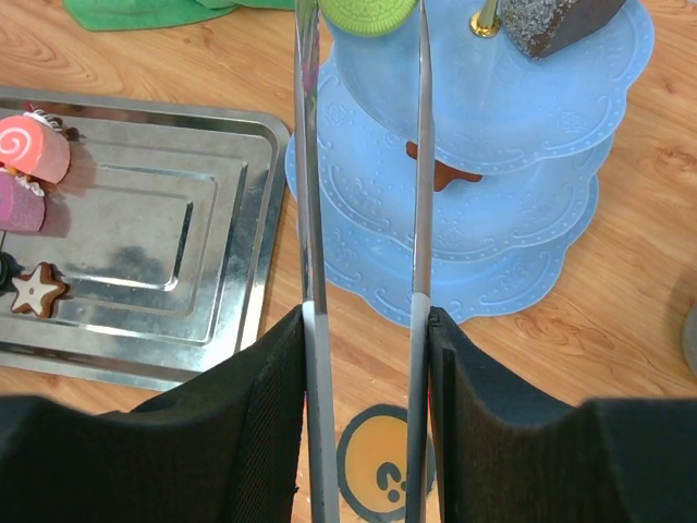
> Looking at this shot, is the star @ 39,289 on the left side of the fingertips?
yes
> Across the image, toward the tray @ 155,239, which way does the star need to go? Left or right?
right
> Determine if the tray @ 155,239 sits right or left of the pink roll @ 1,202 in the picture.
right
